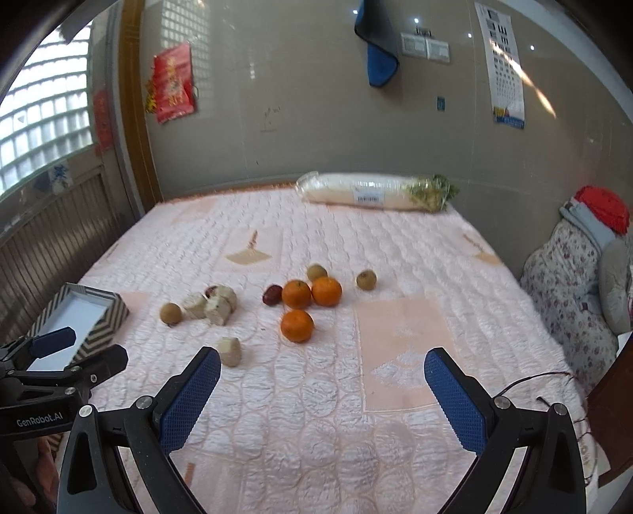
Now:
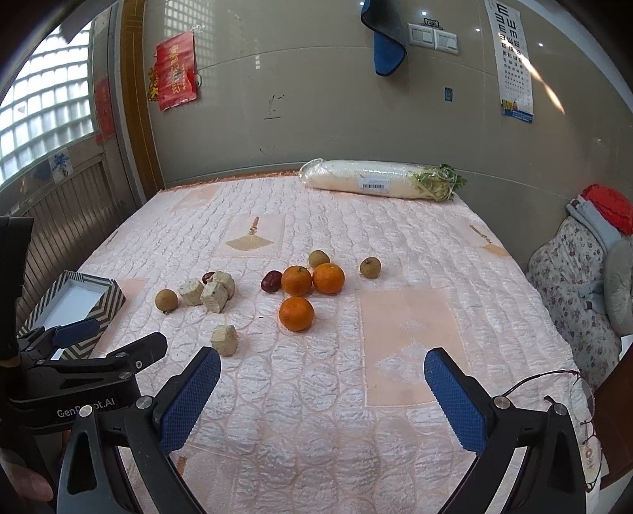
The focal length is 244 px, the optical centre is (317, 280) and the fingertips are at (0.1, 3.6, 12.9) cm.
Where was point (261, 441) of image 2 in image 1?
[267, 445]
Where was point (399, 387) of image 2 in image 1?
[396, 392]
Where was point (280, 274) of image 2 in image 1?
[280, 288]
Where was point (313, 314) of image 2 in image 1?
[313, 326]
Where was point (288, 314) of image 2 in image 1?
[289, 327]
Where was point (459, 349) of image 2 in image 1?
[453, 354]
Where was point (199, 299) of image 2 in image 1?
[203, 312]
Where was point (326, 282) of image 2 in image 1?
[324, 294]
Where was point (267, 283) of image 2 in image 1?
[268, 297]
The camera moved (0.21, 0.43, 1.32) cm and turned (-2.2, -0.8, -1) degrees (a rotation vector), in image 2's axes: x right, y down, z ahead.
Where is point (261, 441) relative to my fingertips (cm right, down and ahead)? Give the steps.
Match in image 1: (267, 445)
Lens distortion: too large to triangulate
Depth by eye ≈ 14.9 cm
Right of the camera ≈ -4.2 cm
Down from the camera ≈ 11.9 cm
From the fingertips = (right, down, depth) - fingertips = (-4.2, 11.9, 14.9) - (0.1, 3.6, 12.9) = (-4.3, 8.3, 2.0) cm
If I closed now, would that point be between the fingertips? no
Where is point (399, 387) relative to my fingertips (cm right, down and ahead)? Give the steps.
Match in image 1: (396, 392)
Lens distortion: too large to triangulate
Depth by eye ≈ 17.9 cm
Right of the camera ≈ 6.7 cm
Down from the camera ≈ 8.7 cm
From the fingertips = (right, down, depth) - fingertips = (6.7, 8.7, 17.9) - (0.1, 3.6, 12.9) = (6.6, 5.1, 5.0) cm
If I closed now, would that point be between the fingertips? no
